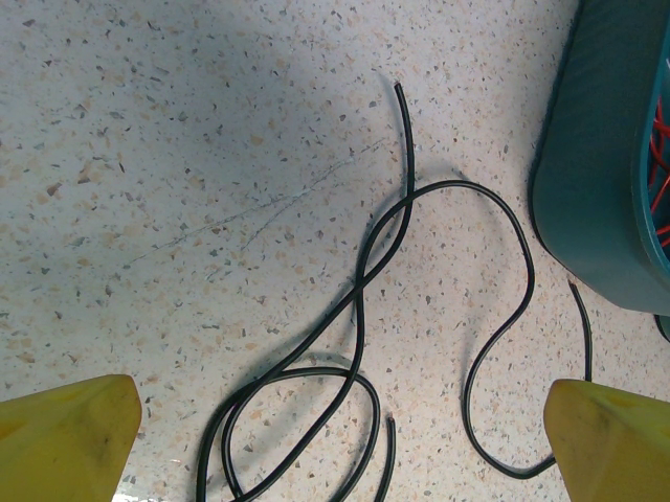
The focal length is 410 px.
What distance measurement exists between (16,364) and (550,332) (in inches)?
10.27

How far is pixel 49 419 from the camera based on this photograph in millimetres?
70

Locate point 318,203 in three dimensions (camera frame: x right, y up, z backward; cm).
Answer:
(-0.7, 2.0, -17.1)

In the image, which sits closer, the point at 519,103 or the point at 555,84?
the point at 519,103

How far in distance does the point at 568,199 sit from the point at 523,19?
12.3 cm

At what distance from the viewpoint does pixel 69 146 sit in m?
0.127

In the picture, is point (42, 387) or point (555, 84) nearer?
point (42, 387)

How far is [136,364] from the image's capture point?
13.4cm

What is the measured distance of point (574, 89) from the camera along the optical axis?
240mm

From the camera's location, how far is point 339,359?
0.173 m

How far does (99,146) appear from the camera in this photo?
132 mm

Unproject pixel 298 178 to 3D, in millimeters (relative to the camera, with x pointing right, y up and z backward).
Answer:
(-15, 30, -167)

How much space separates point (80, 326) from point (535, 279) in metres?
0.232

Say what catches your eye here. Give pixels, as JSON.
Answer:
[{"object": "loose black cables", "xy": [361, 303]}]

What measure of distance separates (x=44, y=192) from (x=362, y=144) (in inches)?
4.81

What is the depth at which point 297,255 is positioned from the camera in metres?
0.165

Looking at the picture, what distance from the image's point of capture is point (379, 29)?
19.3 cm

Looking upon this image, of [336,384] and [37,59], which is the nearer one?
[37,59]
